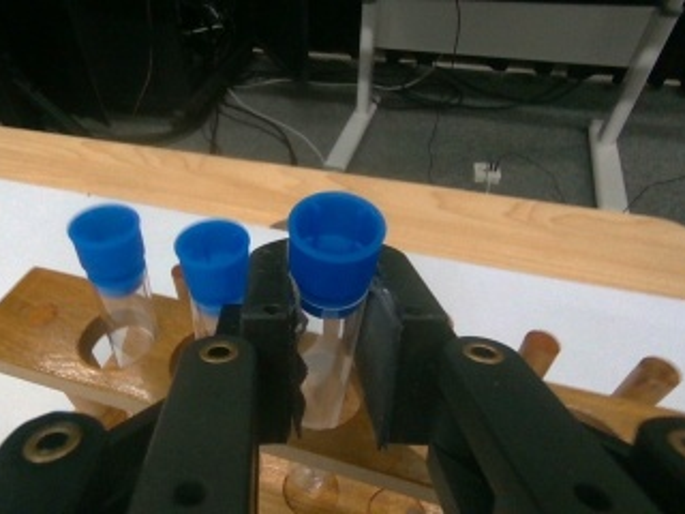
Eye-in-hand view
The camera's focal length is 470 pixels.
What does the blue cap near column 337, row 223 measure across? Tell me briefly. I'd estimate 0.5 in.
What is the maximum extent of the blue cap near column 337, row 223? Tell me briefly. Probably 0.8 in.
